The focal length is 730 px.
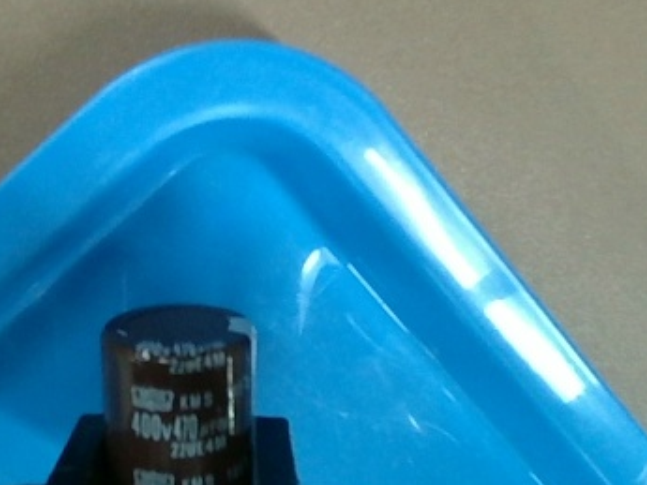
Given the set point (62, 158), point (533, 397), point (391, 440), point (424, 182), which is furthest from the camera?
point (391, 440)

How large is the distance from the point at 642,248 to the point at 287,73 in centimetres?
10.7

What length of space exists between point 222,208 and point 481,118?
6.2 centimetres

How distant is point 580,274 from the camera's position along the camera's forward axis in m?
0.184

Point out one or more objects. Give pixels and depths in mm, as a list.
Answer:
- tray floor [409,390]: 181 mm
- dark brown electrolytic capacitor [179,399]: 125 mm

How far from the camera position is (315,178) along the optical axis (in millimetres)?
145

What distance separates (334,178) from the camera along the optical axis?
140mm

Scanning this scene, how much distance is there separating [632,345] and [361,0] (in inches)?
4.32

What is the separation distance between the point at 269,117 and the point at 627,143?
94 mm

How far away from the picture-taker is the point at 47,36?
0.143 metres

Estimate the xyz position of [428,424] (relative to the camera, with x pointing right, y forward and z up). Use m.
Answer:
(0.025, 0.185, -0.044)

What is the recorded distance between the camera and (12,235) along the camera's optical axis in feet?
0.393

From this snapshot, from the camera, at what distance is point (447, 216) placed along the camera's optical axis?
5.56 inches

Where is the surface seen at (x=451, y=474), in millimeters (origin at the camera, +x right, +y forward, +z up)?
(31, 190, -58)

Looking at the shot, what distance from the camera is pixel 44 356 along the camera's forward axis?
157mm

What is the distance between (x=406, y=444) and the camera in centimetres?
18.5

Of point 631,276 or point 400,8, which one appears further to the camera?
point 631,276

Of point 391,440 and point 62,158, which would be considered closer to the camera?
point 62,158
